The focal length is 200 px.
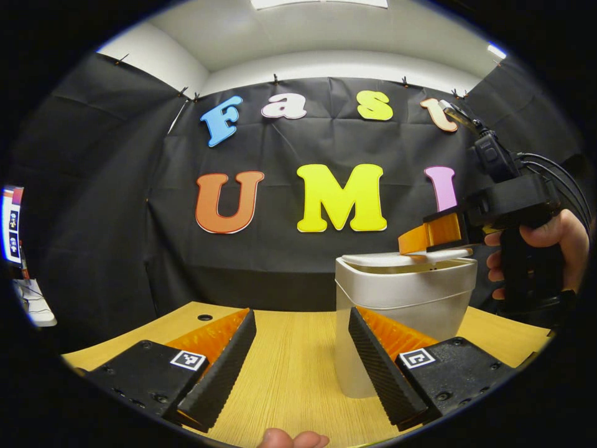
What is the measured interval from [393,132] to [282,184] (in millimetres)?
584

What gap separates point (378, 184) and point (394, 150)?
216 millimetres

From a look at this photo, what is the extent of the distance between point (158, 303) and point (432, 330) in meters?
0.999

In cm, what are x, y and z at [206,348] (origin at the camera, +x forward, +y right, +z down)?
(8.0, -5.1, 7.7)

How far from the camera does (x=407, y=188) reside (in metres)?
0.702

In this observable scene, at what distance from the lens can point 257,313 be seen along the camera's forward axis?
627 millimetres

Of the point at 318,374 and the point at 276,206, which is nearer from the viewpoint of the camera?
the point at 318,374

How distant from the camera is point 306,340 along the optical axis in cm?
45.0

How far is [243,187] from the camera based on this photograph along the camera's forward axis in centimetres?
75.7

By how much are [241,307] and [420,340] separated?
0.741 meters

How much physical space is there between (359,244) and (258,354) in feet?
1.732

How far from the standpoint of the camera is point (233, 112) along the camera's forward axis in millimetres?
792

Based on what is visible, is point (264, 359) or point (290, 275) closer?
point (264, 359)

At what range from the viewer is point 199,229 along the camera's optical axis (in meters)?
0.730

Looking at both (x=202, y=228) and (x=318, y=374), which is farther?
(x=202, y=228)

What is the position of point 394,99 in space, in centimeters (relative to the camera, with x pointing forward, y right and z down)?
(76.1, 49.8, -75.0)

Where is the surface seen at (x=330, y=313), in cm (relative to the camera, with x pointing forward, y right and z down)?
(63.6, 11.3, 36.3)

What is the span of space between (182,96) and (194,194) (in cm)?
72.3

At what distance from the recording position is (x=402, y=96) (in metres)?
0.760

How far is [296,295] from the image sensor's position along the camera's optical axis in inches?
27.05

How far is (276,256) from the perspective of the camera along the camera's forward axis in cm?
70.6
